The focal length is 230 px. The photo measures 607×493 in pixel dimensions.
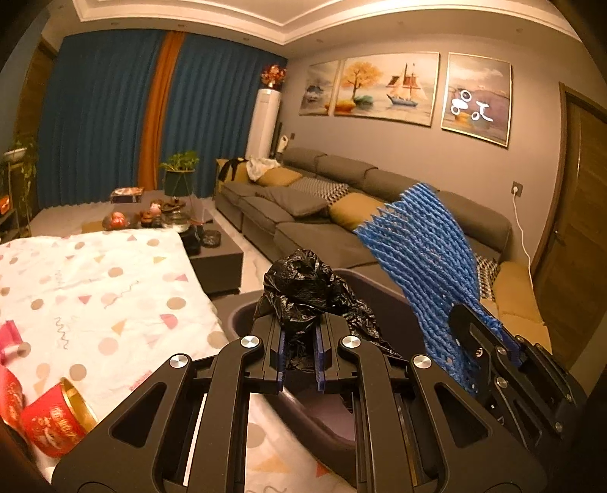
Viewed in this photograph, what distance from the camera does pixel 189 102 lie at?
239.3 cm

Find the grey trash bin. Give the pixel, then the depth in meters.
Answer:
[383, 300], 0.335 meters

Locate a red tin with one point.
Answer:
[57,421]

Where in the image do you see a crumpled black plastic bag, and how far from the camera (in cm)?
(304, 288), 10.6 cm

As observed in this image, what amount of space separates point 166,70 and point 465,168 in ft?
11.319

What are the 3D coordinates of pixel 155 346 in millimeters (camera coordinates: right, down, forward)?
(-183, 132, 227)

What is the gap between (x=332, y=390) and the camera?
70 millimetres

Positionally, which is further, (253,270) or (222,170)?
(222,170)

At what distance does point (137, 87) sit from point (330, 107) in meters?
2.468

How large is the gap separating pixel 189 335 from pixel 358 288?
268 millimetres

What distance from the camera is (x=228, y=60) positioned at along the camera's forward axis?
2.383 m

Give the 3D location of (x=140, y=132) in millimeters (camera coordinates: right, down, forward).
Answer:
(-2029, -1377, 2170)

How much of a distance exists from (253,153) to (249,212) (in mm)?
1535

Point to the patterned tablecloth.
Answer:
(95, 288)

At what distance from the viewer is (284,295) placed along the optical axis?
10.3 cm

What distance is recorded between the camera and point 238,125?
9.743 ft

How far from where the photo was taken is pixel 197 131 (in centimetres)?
265.2

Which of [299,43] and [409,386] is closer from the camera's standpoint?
[409,386]

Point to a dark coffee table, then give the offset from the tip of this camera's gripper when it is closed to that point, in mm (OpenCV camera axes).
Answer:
[216, 250], offset (-377, 7, 860)

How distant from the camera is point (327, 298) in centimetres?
11.0

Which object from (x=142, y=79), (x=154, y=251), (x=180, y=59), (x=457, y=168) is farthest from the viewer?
(x=180, y=59)

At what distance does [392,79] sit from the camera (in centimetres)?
169.0
